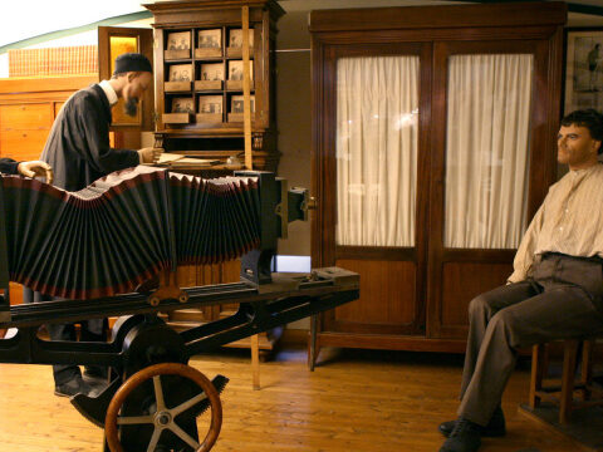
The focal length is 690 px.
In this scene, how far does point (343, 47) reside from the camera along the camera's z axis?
4.32m

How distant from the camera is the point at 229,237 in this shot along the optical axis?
2.29 metres

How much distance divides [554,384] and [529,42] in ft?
6.61

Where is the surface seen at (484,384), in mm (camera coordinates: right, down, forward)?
(835, 731, 3243)

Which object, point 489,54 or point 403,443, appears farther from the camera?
point 489,54

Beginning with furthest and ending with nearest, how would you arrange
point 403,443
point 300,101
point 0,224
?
point 300,101 → point 403,443 → point 0,224

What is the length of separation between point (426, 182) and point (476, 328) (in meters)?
1.17

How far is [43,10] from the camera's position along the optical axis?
488 centimetres

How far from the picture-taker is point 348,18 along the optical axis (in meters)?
4.26

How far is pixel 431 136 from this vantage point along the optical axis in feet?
14.2

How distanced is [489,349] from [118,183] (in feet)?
6.51

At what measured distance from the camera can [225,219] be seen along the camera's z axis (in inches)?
89.9

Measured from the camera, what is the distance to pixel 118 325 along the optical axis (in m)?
2.37

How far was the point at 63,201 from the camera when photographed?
1.98 meters

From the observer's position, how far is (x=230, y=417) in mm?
3548

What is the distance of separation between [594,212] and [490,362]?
89cm

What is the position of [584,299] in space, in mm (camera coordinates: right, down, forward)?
(1325, 348, 3373)

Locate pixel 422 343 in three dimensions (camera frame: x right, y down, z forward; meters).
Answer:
(0.75, 0.74, 4.39)

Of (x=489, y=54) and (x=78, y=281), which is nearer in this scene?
(x=78, y=281)

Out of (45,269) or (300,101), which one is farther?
(300,101)

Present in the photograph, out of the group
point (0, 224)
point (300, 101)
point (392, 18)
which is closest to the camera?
point (0, 224)

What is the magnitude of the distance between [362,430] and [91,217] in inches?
78.5

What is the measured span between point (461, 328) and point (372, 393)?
767 millimetres
